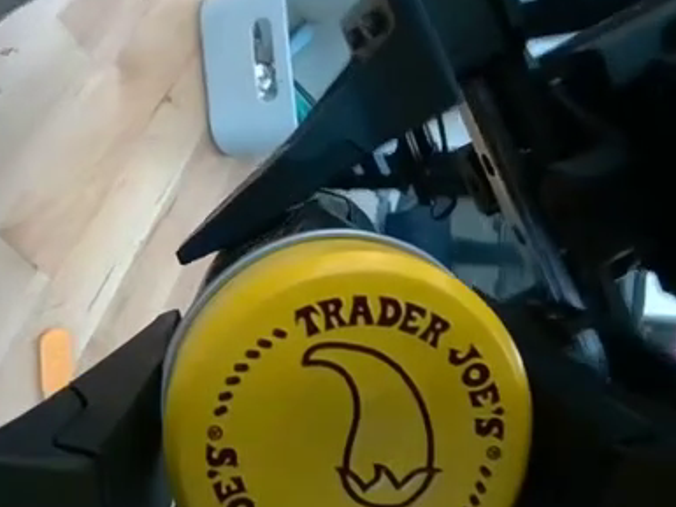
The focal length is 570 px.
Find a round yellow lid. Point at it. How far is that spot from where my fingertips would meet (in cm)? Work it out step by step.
Where the fingertips would meet: at (319, 334), depth: about 11.0 cm
Round yellow lid: at (350, 397), depth: about 7.1 cm
Forward = object depth - fingertip depth = 7.1 - 11.0 = -3.9 cm
Right of the fingertips: about 0.0 cm
Down from the fingertips: about 0.1 cm
Straight-line distance = sqrt(forward^2 + right^2 + down^2) = sqrt((-3.9)^2 + 0.0^2 + 0.1^2) = 3.9 cm
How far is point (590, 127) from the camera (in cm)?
12.7
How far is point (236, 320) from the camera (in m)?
0.070
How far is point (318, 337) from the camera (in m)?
0.070
